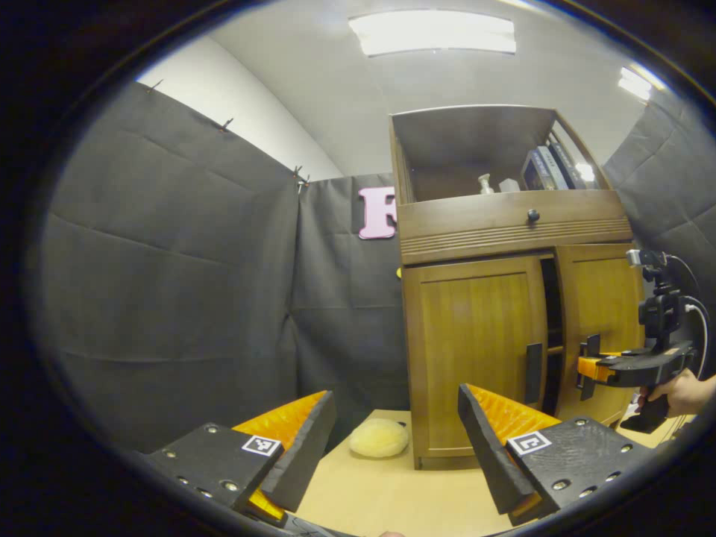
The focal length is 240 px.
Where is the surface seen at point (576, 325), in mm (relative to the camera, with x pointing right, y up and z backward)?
(375, -115, -275)

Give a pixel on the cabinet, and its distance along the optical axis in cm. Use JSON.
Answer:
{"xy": [506, 224], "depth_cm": 39.3}

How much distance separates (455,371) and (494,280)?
20.8 centimetres

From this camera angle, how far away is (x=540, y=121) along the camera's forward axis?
47.4cm

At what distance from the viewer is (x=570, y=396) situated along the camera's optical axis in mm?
243

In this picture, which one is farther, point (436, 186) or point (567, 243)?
point (436, 186)

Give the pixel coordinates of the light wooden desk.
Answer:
(394, 492)

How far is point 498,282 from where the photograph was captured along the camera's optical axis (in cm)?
37.3

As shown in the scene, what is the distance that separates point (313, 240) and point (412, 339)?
783mm

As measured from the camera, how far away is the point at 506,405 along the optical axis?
86mm

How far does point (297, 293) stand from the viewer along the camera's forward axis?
1.074 m

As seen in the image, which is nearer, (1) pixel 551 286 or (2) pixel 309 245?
(1) pixel 551 286

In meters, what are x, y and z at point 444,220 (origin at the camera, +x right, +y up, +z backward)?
(0.179, 0.117, -0.470)

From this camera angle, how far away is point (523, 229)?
369mm

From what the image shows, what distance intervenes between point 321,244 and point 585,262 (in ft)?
3.222

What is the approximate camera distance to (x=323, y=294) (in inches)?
40.82

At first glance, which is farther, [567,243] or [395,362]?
[395,362]

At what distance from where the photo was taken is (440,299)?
0.422 meters

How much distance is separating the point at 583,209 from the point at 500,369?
38.6cm
